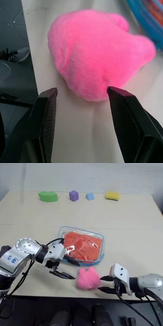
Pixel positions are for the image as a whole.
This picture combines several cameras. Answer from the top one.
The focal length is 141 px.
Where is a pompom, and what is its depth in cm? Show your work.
Position in the image: (98, 53)
Opposite edges: (63, 14), (127, 82)
Apparent span = √((127 − 63)² + (82 − 14)²) = 93 px
Actual span ≈ 7.9 cm
Depth = focal length × actual span ÷ apparent span = 141 × 7.9 ÷ 93 = 12.0 cm
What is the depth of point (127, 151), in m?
0.069
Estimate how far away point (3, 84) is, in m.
0.338
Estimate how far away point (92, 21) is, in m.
0.118
